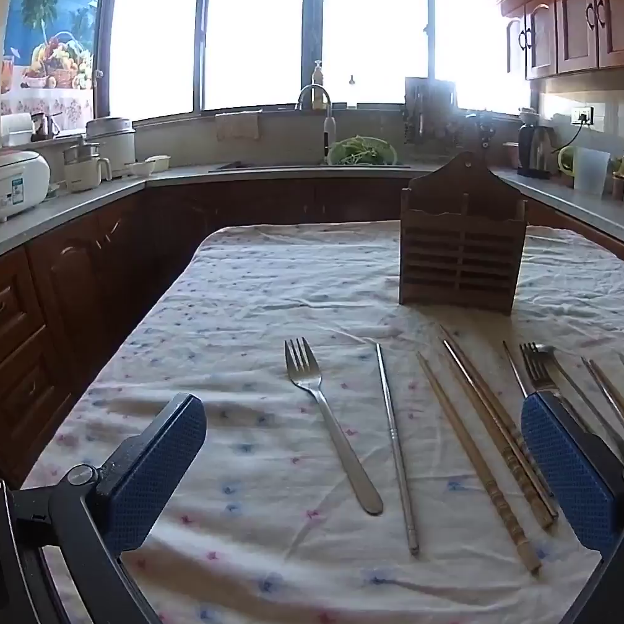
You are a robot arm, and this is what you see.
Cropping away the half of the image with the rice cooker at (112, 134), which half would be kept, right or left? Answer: right
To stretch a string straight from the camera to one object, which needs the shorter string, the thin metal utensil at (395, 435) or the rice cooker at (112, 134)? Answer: the thin metal utensil
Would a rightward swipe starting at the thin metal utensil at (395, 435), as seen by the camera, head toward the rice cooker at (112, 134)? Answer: no
